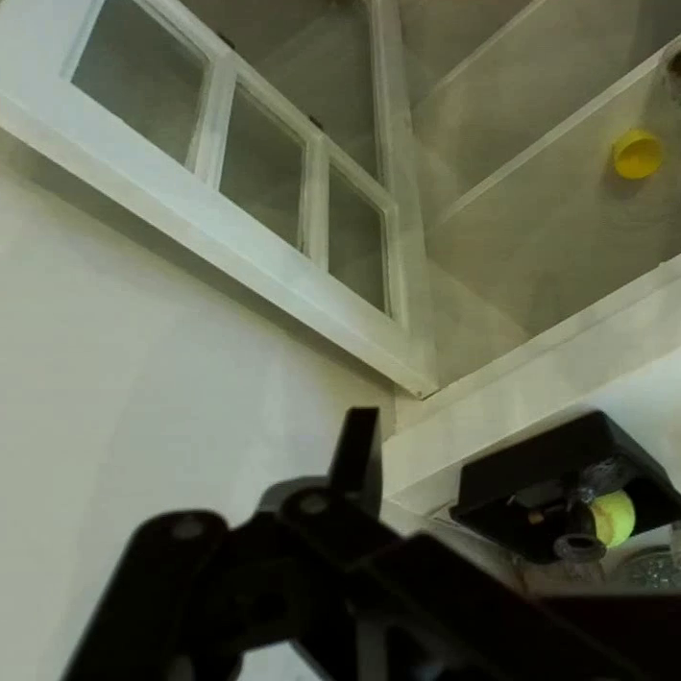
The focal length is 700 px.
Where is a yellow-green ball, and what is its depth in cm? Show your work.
Position in the image: (614, 519)
Edge pixels: (608, 493), (620, 545)
Apparent size = sqrt((620 - 608)**2 + (545 - 493)**2) = 53 px
Physical size ~ 5.0 cm
Distance from the camera = focal length * physical size / apparent size = 700 * 5.0 / 53 = 66.0 cm
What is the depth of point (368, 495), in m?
0.133
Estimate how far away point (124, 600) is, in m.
0.092
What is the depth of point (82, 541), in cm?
45.5
